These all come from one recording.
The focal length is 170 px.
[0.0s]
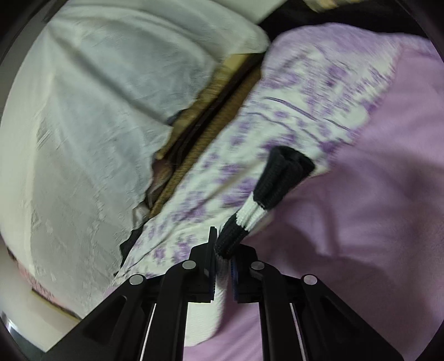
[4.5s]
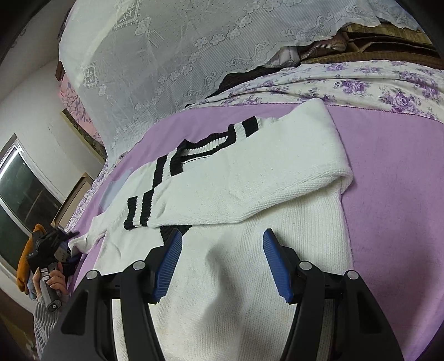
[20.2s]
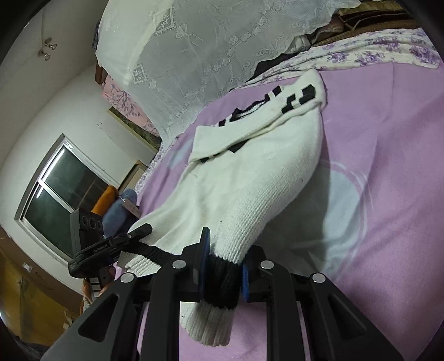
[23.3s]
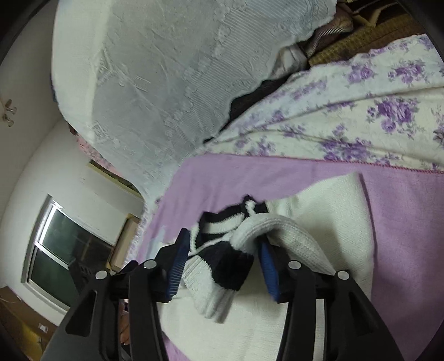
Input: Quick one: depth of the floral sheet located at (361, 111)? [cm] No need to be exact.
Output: Approx. 13 centimeters.
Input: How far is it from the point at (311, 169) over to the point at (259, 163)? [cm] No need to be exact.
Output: Approx. 11 centimeters.
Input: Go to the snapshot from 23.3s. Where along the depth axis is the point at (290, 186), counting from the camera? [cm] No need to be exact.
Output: Approx. 20 centimeters.
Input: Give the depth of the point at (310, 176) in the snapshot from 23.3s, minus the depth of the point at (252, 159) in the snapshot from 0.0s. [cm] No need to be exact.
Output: -3 centimeters.
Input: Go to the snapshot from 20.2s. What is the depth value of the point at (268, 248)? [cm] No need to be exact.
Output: Approx. 14 centimeters.
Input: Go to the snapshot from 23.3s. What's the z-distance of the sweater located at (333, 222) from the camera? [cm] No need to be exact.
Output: Approx. 11 centimeters.
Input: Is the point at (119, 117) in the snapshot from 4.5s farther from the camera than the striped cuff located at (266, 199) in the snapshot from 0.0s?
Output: Yes.
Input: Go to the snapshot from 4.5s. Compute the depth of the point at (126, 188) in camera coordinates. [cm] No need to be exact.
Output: Approx. 34 centimeters.
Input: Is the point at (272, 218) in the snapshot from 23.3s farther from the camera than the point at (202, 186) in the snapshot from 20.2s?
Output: No.
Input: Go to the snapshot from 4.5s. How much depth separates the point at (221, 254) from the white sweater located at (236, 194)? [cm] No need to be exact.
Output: Approx. 3 centimeters.
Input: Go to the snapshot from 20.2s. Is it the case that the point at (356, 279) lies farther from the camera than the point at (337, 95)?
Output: No.
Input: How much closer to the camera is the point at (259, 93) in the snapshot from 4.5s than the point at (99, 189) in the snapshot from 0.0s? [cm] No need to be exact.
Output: 15 centimeters.
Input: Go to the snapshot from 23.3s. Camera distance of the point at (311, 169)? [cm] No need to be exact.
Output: Approx. 18 centimeters.
